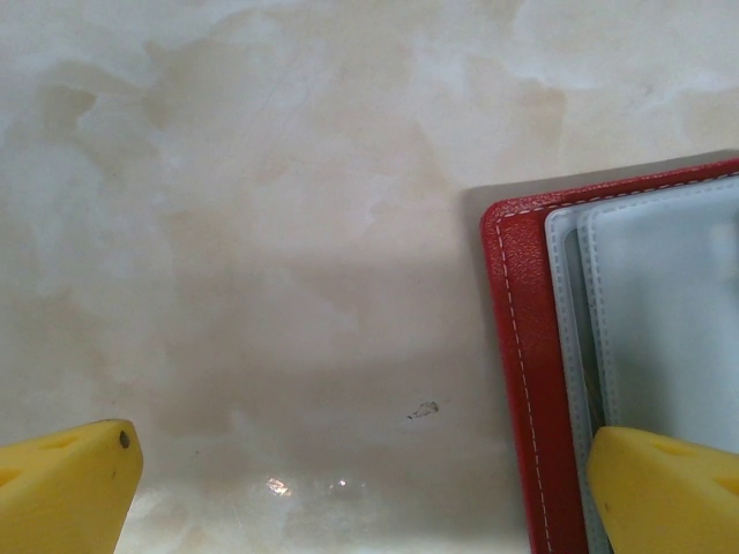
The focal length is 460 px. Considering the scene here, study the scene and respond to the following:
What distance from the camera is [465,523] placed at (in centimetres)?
10.5

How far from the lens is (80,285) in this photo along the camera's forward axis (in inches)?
4.27

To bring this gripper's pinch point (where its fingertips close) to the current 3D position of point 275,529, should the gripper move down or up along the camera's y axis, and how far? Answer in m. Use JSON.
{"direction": "down", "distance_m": 0.025}

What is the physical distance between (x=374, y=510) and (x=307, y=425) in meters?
0.03

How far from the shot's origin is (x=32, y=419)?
0.365 feet

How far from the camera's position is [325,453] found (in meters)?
0.11

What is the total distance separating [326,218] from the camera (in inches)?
4.07

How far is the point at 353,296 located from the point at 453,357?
2.6cm

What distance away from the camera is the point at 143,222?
0.11 m

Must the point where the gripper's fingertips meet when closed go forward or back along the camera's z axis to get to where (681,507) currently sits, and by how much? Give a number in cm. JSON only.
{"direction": "back", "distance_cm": 2.5}

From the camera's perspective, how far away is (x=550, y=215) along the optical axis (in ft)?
0.31

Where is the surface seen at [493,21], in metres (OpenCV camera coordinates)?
(0.029, -0.057, 0.098)

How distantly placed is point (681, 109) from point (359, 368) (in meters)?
0.09

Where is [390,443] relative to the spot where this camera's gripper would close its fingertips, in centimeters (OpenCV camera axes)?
(0.6, 0.4, 1.1)

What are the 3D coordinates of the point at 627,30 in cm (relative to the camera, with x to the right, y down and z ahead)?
(5.7, -5.4, 9.6)

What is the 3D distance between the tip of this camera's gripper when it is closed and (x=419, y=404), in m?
0.02

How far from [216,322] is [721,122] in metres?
0.12

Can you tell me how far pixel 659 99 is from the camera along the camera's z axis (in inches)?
3.81

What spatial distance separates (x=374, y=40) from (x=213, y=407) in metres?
0.09

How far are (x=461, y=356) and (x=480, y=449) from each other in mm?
22

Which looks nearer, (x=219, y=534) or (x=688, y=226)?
(x=688, y=226)

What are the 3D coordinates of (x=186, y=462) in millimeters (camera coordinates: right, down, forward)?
(-42, 44, 109)

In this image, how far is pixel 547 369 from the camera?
0.324 ft
